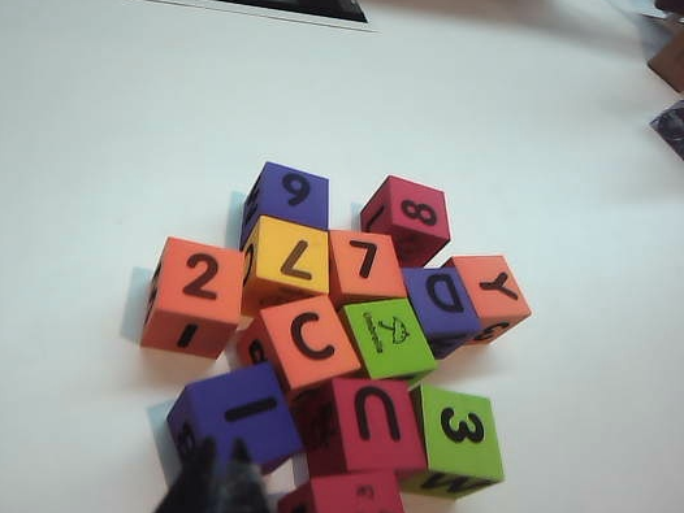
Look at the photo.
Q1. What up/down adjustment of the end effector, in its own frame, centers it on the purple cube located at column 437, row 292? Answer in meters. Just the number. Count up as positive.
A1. -0.161

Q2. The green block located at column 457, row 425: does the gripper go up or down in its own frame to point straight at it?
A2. down

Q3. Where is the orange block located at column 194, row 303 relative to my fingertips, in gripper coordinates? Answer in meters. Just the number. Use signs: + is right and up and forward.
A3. [-0.042, -0.124, +0.211]

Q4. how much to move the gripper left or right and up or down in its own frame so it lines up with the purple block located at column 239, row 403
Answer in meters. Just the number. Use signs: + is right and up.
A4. [-0.013, -0.156]

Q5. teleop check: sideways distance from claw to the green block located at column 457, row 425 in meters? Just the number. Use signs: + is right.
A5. +0.114

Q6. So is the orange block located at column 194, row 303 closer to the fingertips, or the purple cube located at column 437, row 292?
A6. orange block

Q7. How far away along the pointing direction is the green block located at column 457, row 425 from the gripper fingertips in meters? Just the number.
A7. 0.189

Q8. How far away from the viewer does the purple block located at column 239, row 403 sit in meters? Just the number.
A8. 0.315

